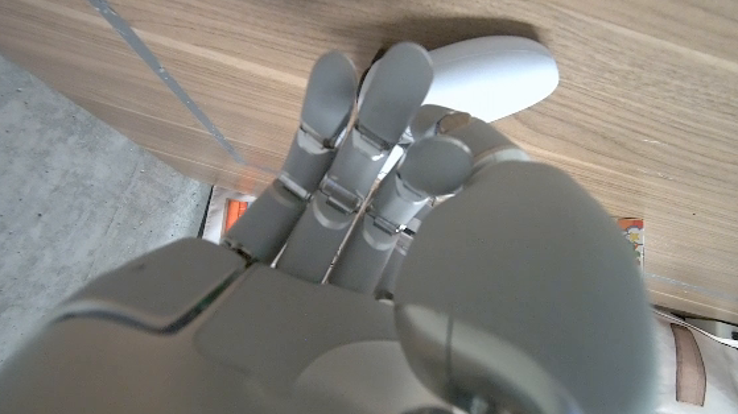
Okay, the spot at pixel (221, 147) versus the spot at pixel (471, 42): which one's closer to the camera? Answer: The spot at pixel (471, 42)
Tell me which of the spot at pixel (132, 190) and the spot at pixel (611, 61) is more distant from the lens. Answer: The spot at pixel (132, 190)
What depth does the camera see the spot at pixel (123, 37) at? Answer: About 25 cm
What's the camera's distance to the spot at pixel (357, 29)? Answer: About 18 cm
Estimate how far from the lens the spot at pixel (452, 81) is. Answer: About 15 cm
